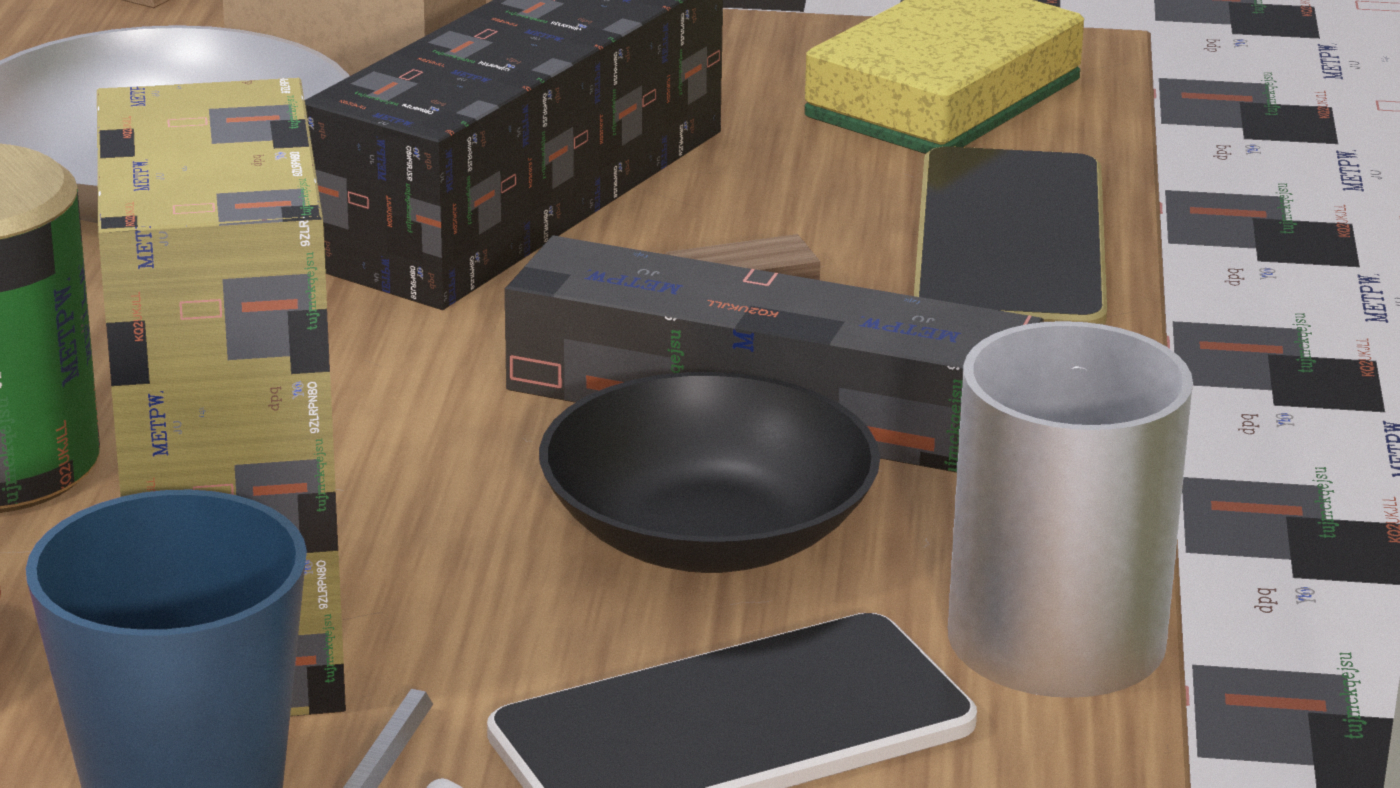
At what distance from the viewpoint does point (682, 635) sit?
1.039m

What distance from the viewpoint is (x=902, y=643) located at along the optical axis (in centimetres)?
102.1

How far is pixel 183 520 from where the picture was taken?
938mm

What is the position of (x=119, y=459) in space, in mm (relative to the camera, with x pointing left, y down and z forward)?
(171, 19, 941)

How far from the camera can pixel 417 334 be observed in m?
1.220

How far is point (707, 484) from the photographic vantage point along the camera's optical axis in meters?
1.116

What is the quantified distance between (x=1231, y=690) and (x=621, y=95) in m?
0.987

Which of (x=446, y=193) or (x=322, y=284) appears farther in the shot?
(x=446, y=193)

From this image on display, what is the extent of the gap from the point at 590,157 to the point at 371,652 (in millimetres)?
332

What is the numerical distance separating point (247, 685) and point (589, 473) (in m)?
0.234

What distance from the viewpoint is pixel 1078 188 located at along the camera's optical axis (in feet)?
4.347

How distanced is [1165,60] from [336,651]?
2.242 m

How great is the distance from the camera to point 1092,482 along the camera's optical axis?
97.2 cm

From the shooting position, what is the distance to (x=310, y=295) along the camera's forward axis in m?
0.926

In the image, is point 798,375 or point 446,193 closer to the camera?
point 798,375

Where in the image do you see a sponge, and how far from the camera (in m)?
(942, 69), 1.374 m

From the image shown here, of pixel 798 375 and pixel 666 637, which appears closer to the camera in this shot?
pixel 666 637

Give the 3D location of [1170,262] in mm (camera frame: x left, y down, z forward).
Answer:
(-401, -112, 2726)
